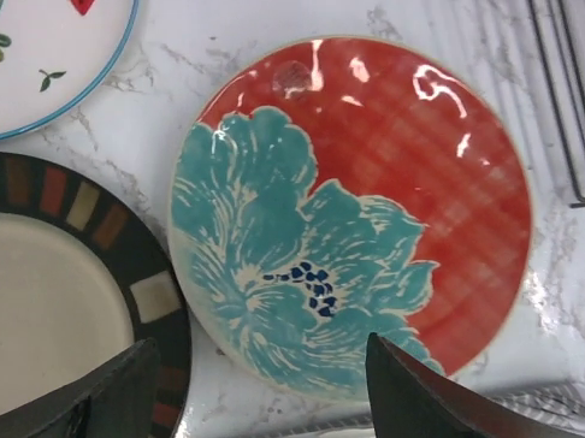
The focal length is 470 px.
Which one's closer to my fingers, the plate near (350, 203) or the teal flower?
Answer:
the teal flower
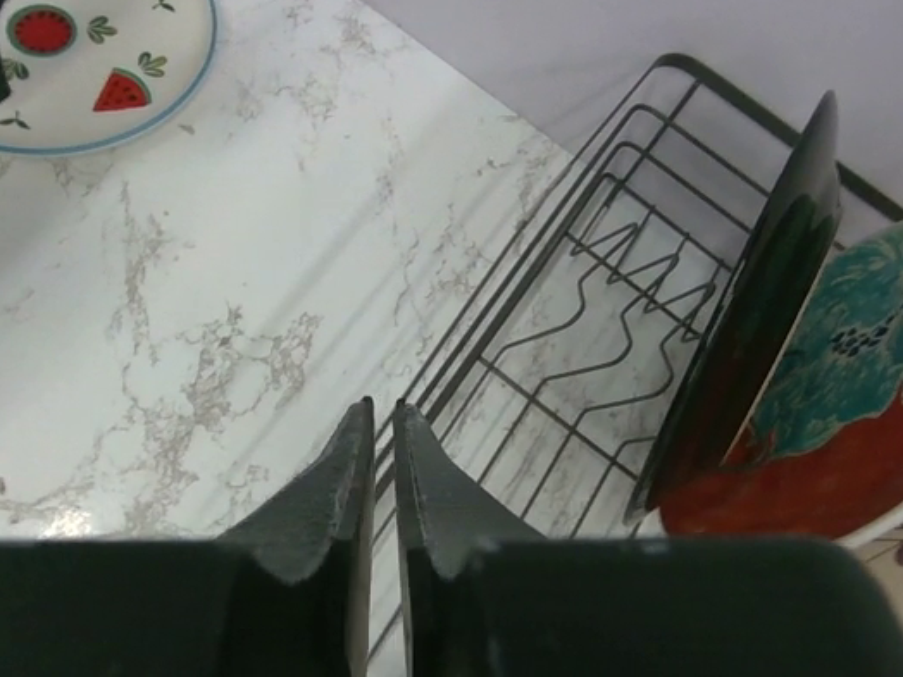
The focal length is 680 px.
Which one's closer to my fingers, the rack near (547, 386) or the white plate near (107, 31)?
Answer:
the rack
